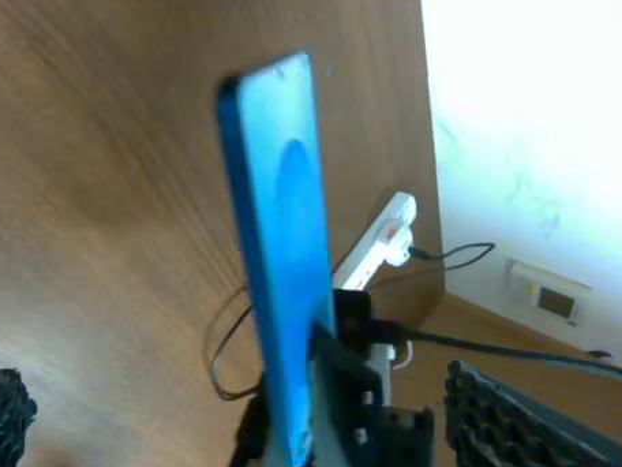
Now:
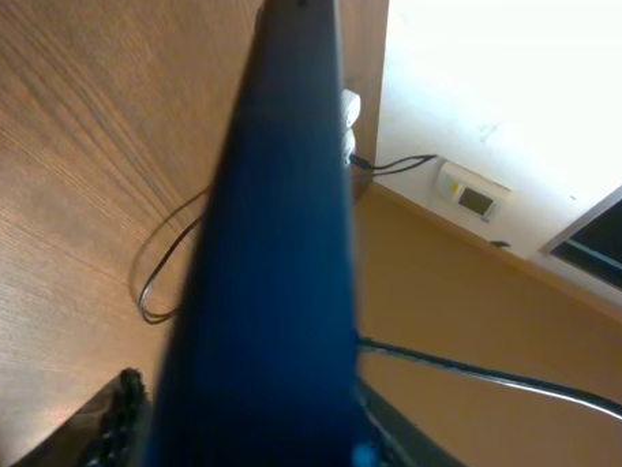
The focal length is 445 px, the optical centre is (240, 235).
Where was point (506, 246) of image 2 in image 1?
[607, 356]
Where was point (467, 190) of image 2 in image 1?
[543, 290]
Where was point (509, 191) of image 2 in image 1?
[589, 288]
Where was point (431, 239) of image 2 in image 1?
[516, 349]
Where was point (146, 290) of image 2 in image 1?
[216, 360]
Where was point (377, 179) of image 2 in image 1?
[447, 285]
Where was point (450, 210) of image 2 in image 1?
[532, 316]
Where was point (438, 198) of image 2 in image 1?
[515, 303]
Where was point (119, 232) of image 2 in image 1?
[197, 296]
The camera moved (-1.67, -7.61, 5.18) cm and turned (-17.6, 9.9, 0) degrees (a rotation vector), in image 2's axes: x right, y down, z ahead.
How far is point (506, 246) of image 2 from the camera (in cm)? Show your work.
In image 1: (607, 356)
Lens distortion: small
Without the rotation = (607, 356) rotated by (17.6, -9.9, 0) degrees = (484, 211)
Shift in y = 211 - 246 = -35 px
Pixels from centre = 211 - 235 = -24 px
Depth = (focal length * move down - pixels from centre * move ahead) / shift = (445 * (-7.61) - (-24) * 5.18) / (-35) = (-3386.45 - (-124.32)) / (-35) = -3262.13 / (-35) = 93.2 cm
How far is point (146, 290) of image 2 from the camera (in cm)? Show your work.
In image 1: (216, 360)
Lens distortion: small
Without the rotation = (216, 360) rotated by (17.6, -9.9, 0) degrees = (139, 221)
Shift in y = 221 - 290 = -69 px
Pixels from centre = 221 - 235 = -14 px
Depth = (focal length * move down - pixels from centre * move ahead) / shift = (445 * (-7.61) - (-14) * 5.18) / (-69) = (-3386.45 - (-72.52)) / (-69) = -3313.93 / (-69) = 48.0 cm
